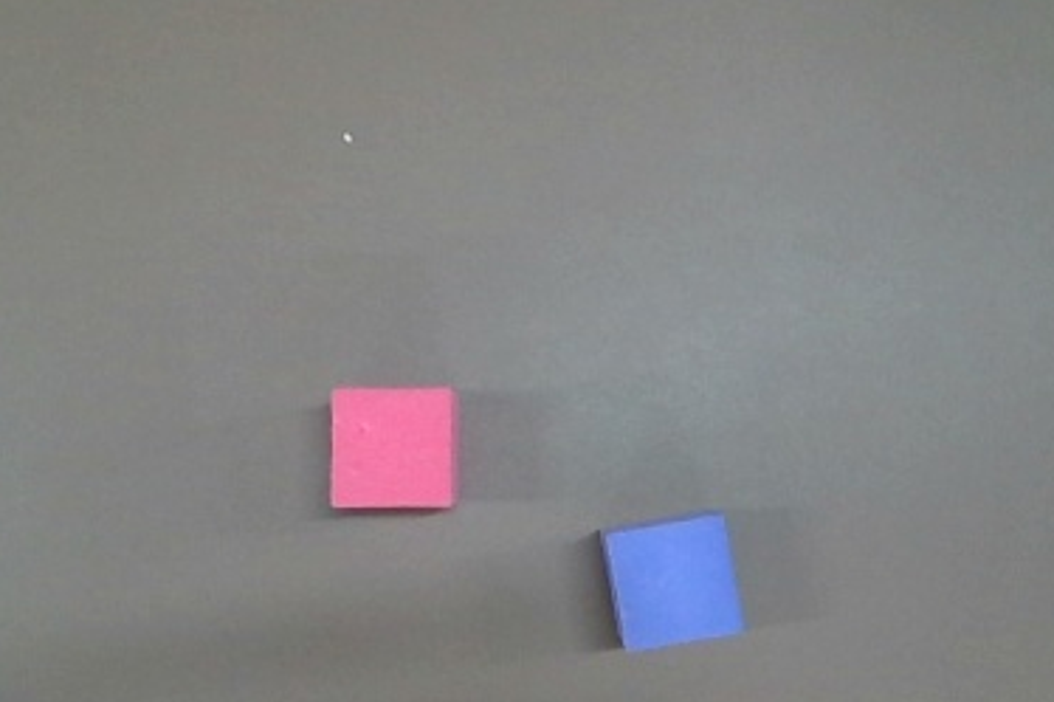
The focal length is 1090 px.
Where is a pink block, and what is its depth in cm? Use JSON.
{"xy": [393, 432], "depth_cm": 53.8}
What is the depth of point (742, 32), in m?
0.59
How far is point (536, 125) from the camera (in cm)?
59.3
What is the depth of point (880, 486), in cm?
59.7
